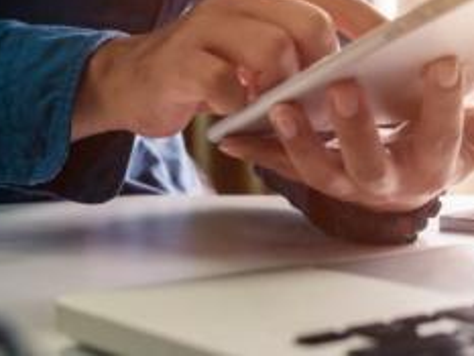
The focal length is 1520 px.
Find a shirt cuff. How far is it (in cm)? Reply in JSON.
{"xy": [41, 100], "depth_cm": 75.6}
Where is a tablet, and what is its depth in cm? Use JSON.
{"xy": [472, 37], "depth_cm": 64.5}
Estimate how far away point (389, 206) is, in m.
0.771
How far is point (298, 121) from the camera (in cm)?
71.8
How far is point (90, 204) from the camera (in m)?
0.871
